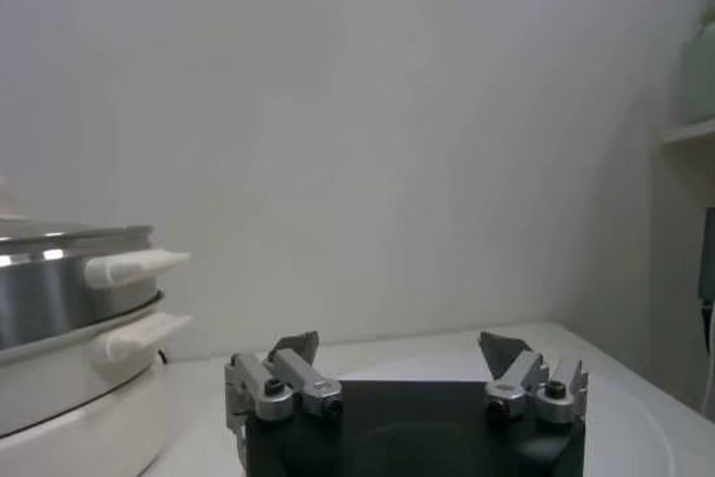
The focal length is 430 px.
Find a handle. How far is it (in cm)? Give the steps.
Pixel: (123, 268)
Edges: (84, 275), (186, 259)
Apparent span = √((186 − 84)² + (275 − 259)²) = 103 px
Real span ≈ 8.2 cm
Depth = focal length × real span / apparent span = 430 × 8.2 / 103 = 34.2 cm
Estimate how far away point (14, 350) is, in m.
0.27
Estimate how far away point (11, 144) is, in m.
0.63
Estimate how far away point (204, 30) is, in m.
0.61
